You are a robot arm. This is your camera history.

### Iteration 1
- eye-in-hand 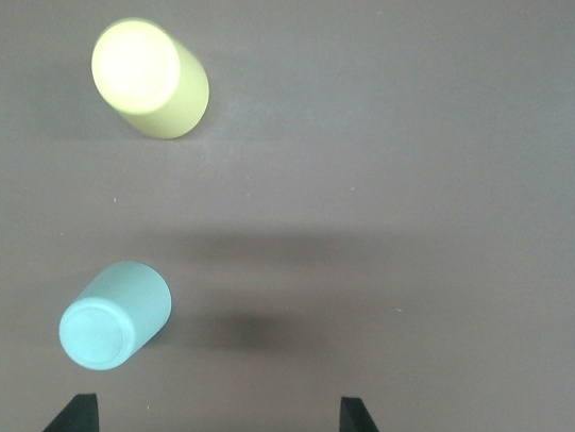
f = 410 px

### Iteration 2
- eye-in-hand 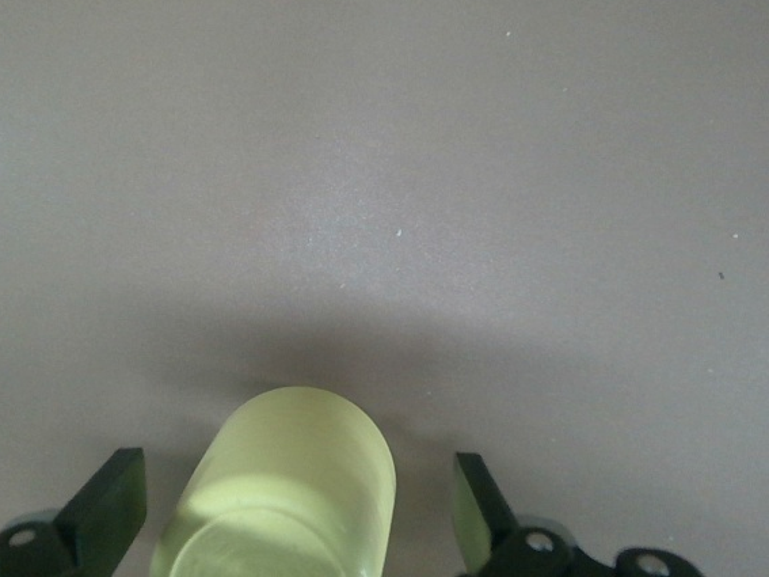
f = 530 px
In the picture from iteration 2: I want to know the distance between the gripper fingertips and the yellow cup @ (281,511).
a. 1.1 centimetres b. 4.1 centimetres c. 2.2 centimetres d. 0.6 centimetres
b.
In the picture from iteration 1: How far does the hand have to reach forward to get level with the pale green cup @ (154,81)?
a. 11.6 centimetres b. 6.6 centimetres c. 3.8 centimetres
a.
